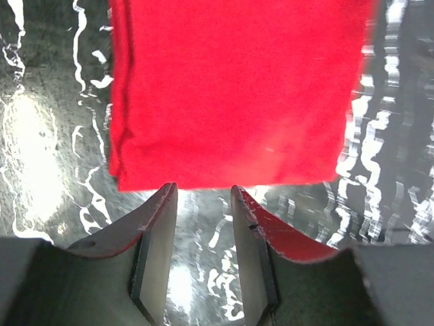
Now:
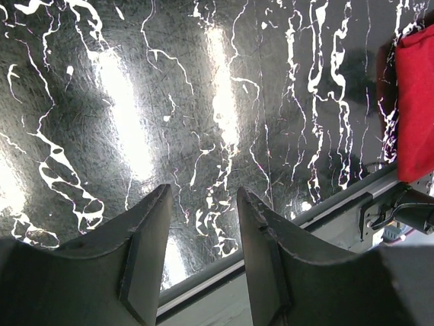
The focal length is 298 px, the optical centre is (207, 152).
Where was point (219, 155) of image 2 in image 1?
hidden
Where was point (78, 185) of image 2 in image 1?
hidden
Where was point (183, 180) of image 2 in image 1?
[204, 241]
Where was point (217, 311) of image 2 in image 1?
out of view
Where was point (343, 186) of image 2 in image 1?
hidden
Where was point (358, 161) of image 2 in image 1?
hidden
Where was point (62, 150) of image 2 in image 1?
[102, 200]
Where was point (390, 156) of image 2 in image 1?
hidden
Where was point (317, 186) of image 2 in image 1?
hidden
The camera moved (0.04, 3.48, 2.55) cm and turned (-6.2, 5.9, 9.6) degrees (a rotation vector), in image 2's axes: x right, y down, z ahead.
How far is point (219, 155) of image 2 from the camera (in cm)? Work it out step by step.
In image 1: hidden, so can't triangulate
Estimated depth ≈ 32.1 cm
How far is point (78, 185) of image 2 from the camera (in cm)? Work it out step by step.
In image 1: hidden, so can't triangulate
Estimated depth ≈ 25.9 cm
